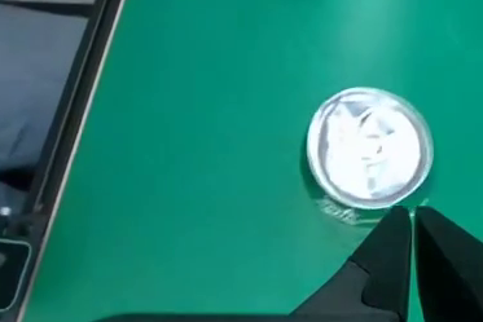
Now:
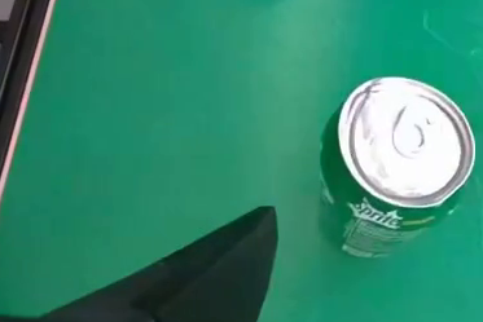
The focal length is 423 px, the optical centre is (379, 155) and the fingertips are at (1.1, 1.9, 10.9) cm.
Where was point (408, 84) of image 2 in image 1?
[375, 95]
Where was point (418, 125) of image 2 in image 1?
[378, 135]
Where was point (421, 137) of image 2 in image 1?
[379, 145]
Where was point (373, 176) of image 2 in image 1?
[333, 179]
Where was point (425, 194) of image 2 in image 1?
[378, 197]
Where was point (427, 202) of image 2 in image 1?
[380, 204]
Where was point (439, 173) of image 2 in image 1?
[395, 179]
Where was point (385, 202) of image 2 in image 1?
[340, 201]
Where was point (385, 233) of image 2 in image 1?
[343, 227]
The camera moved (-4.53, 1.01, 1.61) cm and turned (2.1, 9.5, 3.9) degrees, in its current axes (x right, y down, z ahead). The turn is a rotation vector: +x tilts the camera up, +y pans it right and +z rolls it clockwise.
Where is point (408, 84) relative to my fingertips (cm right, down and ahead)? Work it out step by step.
Same point in image 1: (375, 95)
Lens distortion: small
With the camera's turn undone = (375, 95) rotated by (-2.1, -9.5, -3.9) degrees = (301, 113)
Parallax in x = 301 - 408 = -107 px
Pixels from centre = 301 - 379 = -78 px
Depth = (focal length * move right - pixels from centre * move ahead) / parallax = (423 * (-4.53) - (-78) * 1.61) / (-107) = (-1916.19 - (-125.58)) / (-107) = -1790.61 / (-107) = 16.7 cm
Right of the camera = (x - centre x) * depth / focal length = (408 - 379) * 16.7 / 423 = 1.1 cm
Down from the camera = (y - centre y) * depth / focal length = (84 - 155) * 16.7 / 423 = -2.8 cm
From the fingertips = (right, down, depth) - fingertips = (1.1, -2.8, 16.7) - (1.1, 1.9, 10.9) = (0.0, -4.7, 5.8) cm
Between the fingers? no
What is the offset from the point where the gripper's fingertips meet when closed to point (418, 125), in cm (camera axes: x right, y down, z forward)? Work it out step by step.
Same point in image 1: (378, 135)
Lens distortion: small
With the camera's turn undone = (378, 135) rotated by (-2.1, -9.5, -3.9) degrees = (306, 153)
Parallax in x = 306 - 418 = -112 px
Pixels from centre = 306 - 379 = -73 px
Depth = (focal length * move right - pixels from centre * move ahead) / parallax = (423 * (-4.53) - (-73) * 1.61) / (-112) = (-1916.19 - (-117.53)) / (-112) = -1798.66 / (-112) = 16.1 cm
Right of the camera = (x - centre x) * depth / focal length = (418 - 379) * 16.1 / 423 = 1.5 cm
Down from the camera = (y - centre y) * depth / focal length = (125 - 155) * 16.1 / 423 = -1.1 cm
From the fingertips = (right, down, depth) - fingertips = (1.5, -1.1, 16.1) - (1.1, 1.9, 10.9) = (0.4, -3.0, 5.2) cm
Between the fingers? no
